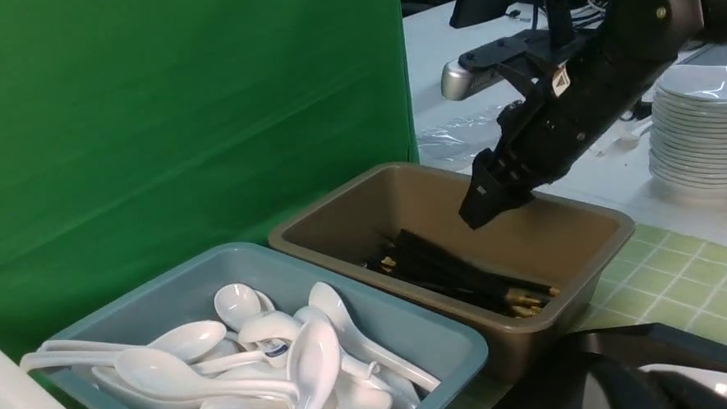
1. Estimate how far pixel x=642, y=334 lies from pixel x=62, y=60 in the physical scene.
54.4 centimetres
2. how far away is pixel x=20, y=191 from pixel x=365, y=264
39.1 centimetres
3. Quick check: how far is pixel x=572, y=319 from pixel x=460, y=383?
21.3 centimetres
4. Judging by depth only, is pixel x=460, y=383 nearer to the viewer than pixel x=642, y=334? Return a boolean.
true
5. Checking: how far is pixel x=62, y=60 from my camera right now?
58.8 centimetres
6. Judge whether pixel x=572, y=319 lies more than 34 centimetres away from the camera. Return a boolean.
true
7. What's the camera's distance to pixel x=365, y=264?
85.9 centimetres
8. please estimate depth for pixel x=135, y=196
66.7 centimetres
